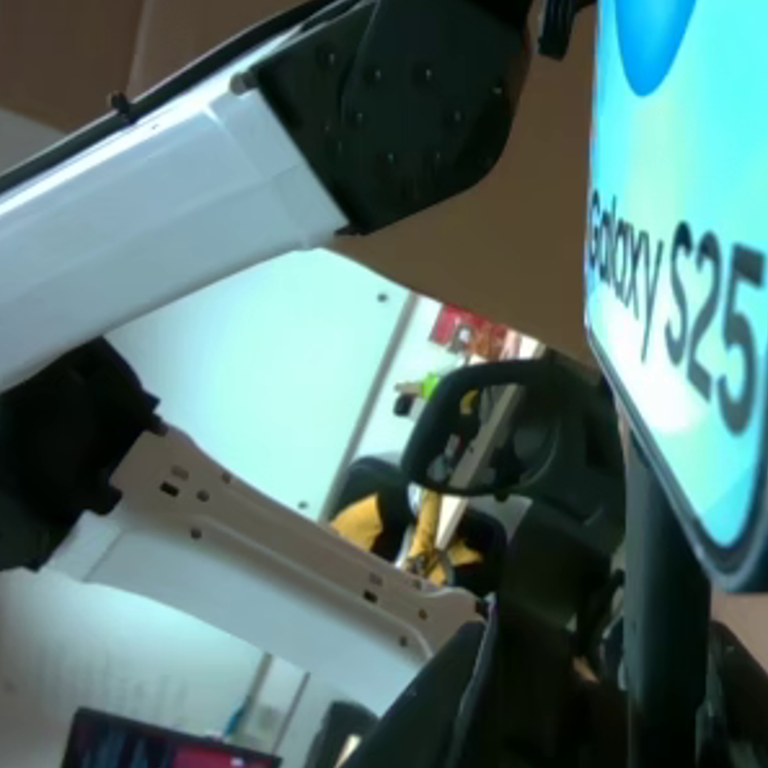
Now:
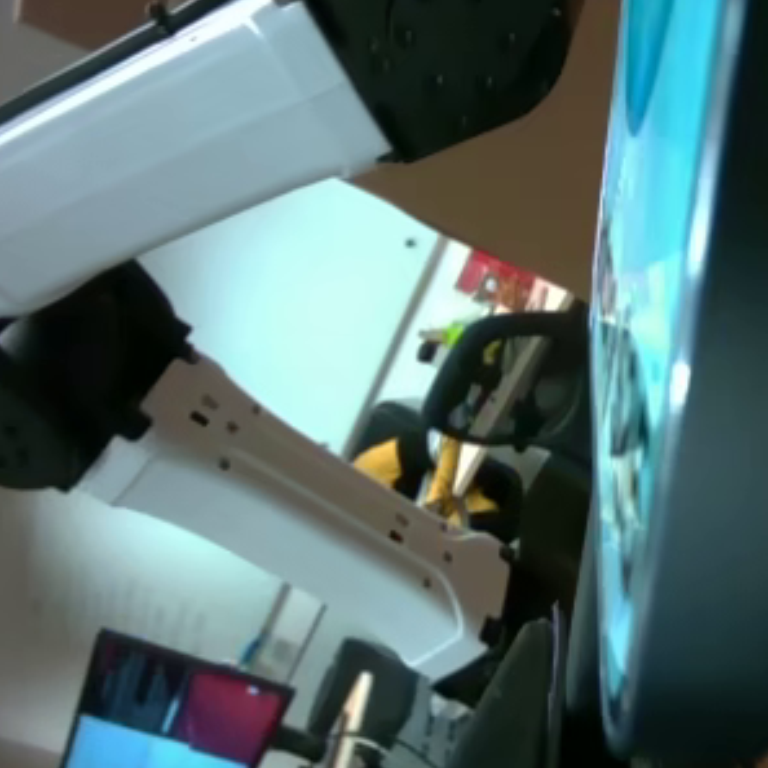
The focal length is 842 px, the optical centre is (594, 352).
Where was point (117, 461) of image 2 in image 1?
[87, 536]
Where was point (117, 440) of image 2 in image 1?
[87, 516]
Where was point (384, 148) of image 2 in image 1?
[341, 222]
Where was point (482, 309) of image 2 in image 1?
[457, 359]
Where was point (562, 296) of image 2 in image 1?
[534, 345]
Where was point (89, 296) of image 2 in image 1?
[56, 375]
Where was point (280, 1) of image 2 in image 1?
[236, 89]
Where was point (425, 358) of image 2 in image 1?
[402, 411]
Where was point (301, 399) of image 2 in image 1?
[278, 460]
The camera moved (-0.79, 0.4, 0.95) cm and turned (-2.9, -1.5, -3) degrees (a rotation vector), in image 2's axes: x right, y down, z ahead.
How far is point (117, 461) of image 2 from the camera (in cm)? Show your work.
Match in image 1: (87, 536)
Lens distortion: small
Without the rotation = (87, 536) rotated by (2.9, 1.5, 3) degrees = (113, 464)
Shift in x = 113 − 117 = -4 px, too small to triangulate
Depth ≈ 33.9 cm
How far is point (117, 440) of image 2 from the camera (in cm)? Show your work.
Match in image 1: (87, 516)
Lens distortion: small
Without the rotation = (87, 516) rotated by (2.9, 1.5, 3) degrees = (114, 445)
Shift in y = 445 − 440 = 5 px, too small to triangulate
Depth ≈ 33.4 cm
